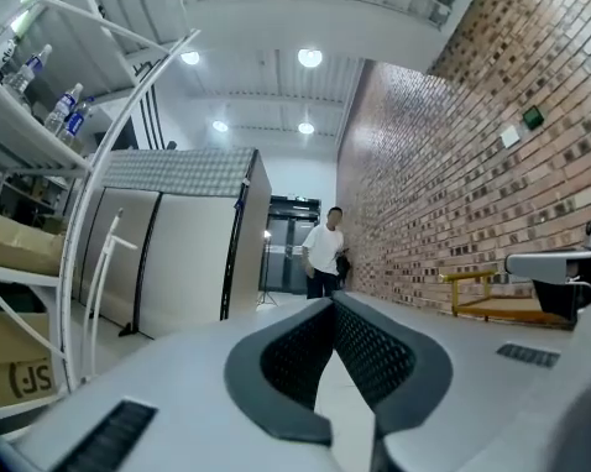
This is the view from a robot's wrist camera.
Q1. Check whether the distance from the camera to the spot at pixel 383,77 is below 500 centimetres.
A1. yes

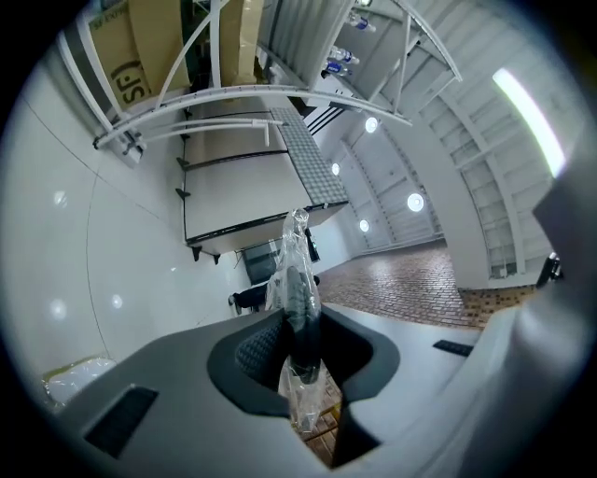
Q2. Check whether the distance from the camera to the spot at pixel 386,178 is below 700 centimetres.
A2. yes

